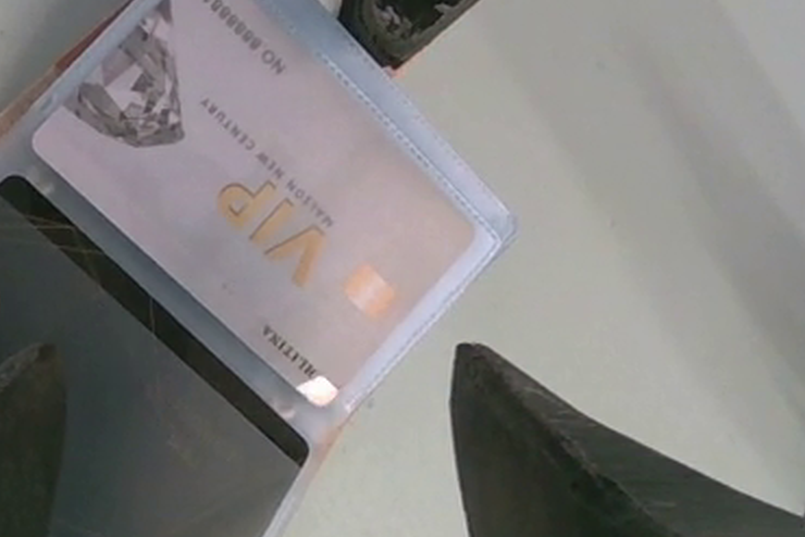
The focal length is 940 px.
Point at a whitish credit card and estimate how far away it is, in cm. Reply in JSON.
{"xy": [225, 153], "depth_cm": 20.7}
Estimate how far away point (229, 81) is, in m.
0.212
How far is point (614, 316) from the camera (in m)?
0.282
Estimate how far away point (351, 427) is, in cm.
22.2
